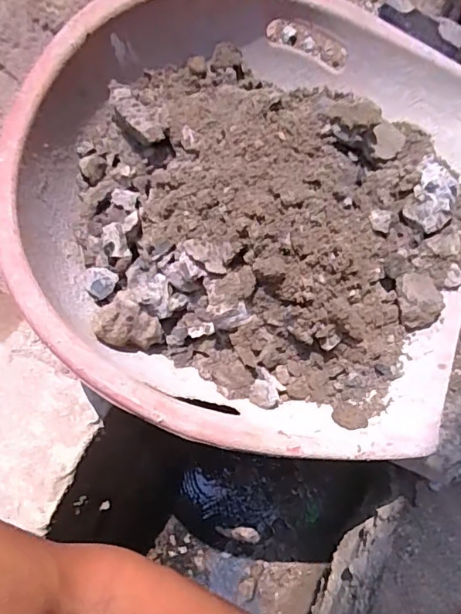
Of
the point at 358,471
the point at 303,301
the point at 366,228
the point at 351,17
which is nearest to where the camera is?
the point at 303,301

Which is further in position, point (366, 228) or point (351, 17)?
point (351, 17)

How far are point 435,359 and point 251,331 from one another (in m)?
0.165

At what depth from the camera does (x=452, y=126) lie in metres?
0.549

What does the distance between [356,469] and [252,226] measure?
63.6 cm

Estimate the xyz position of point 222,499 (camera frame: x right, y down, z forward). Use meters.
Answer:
(-0.014, 0.360, 0.900)

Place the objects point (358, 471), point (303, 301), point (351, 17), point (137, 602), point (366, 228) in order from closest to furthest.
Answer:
point (137, 602) < point (303, 301) < point (366, 228) < point (351, 17) < point (358, 471)

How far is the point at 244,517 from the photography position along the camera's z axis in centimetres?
88.7

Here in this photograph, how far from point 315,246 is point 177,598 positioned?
0.278 m

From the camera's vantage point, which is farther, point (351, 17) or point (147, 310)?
point (351, 17)

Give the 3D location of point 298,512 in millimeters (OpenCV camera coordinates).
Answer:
(126, 381, 887)

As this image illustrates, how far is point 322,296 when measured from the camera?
1.387 ft

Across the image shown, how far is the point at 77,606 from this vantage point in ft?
0.859

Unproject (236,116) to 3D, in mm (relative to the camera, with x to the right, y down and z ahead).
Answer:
(7, -162, 502)

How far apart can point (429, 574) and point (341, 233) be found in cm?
33.1

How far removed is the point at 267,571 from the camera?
84.5cm

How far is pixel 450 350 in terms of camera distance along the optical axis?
45.1 centimetres

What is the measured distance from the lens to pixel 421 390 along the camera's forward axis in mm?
437

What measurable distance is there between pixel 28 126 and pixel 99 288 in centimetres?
14.2

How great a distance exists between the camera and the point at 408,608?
1.448ft

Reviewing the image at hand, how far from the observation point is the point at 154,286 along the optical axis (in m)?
0.469

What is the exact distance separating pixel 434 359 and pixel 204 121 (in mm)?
301

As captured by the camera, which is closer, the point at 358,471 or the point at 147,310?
the point at 147,310
